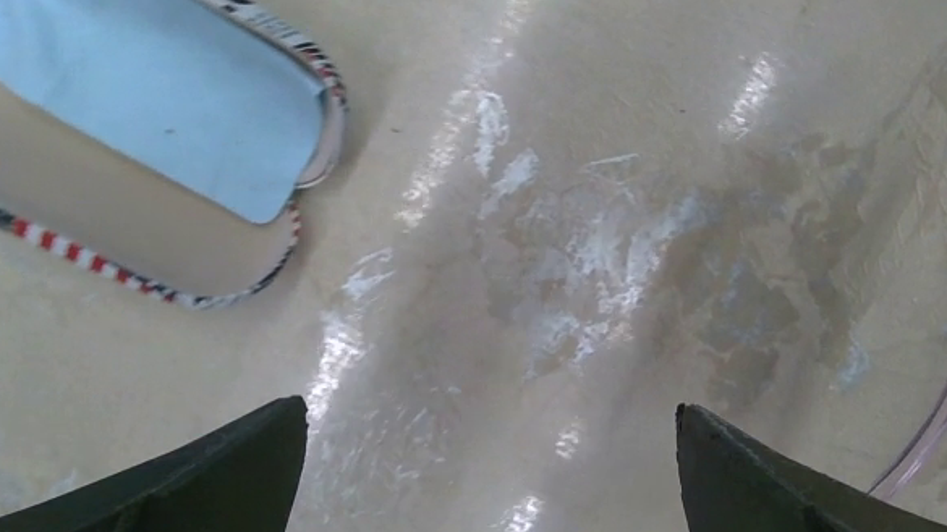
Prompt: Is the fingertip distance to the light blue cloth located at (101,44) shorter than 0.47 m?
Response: Yes

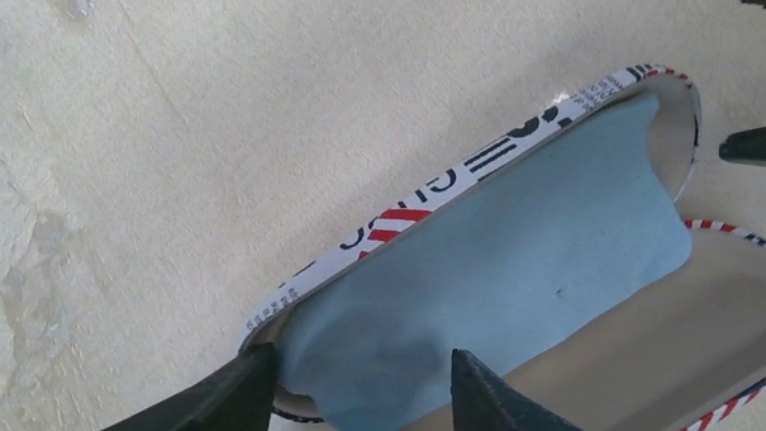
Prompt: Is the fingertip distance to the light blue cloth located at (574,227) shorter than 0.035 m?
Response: No

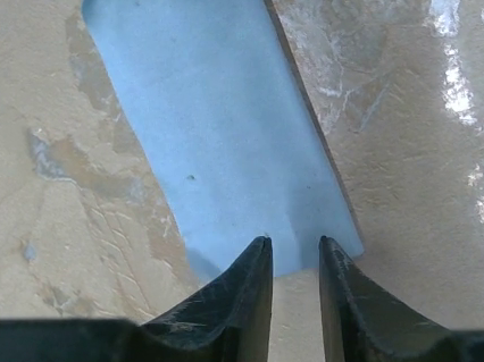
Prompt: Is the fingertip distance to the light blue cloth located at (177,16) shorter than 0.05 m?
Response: No

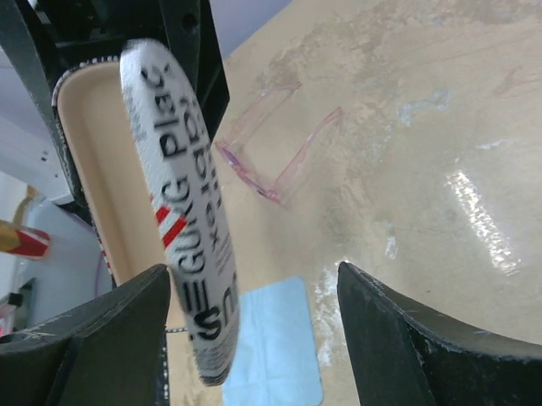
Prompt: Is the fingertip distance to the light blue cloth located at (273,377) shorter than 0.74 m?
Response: Yes

